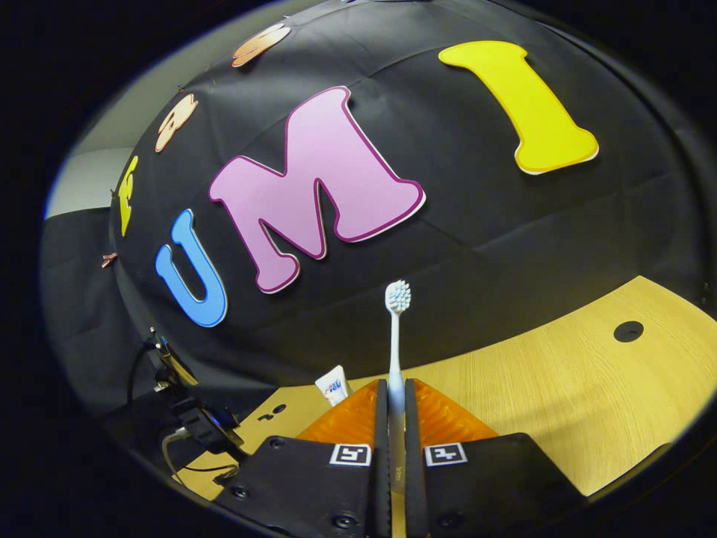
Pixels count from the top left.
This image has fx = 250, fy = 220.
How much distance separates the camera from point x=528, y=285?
31.2cm

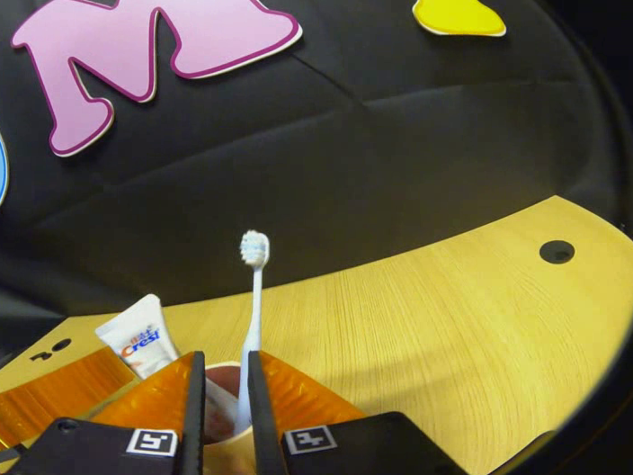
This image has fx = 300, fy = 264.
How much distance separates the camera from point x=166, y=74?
23.6cm

